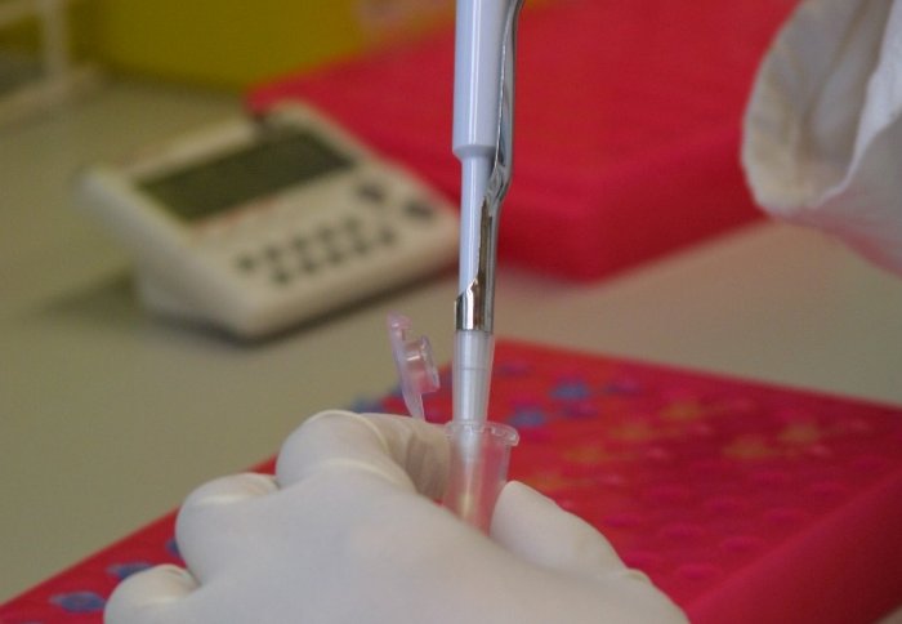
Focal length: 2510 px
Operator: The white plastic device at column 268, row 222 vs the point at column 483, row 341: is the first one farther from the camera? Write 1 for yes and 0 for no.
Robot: 1
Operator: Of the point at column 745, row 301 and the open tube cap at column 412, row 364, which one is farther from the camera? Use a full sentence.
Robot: Between the open tube cap at column 412, row 364 and the point at column 745, row 301, the object deeper in the scene is the point at column 745, row 301.
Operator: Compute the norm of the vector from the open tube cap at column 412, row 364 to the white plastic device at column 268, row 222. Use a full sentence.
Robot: Taking depth into account, the open tube cap at column 412, row 364 and the white plastic device at column 268, row 222 are 25.5 cm apart.
